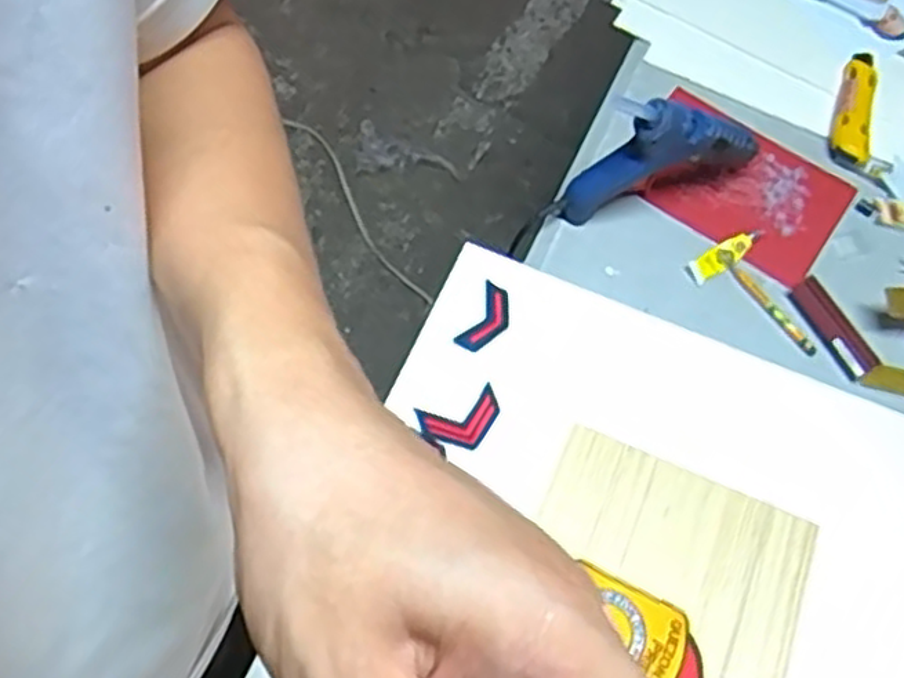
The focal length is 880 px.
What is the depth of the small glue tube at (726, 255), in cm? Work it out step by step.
Opposite edges: (691, 278), (756, 234)
Actual span: about 7.0 cm
Span in the image = sqrt((756 - 691)^2 + (278 - 234)^2) = 78 px
Distance from the camera = focal length * actual span / span in the image = 880 * 7.0 / 78 = 79.0 cm
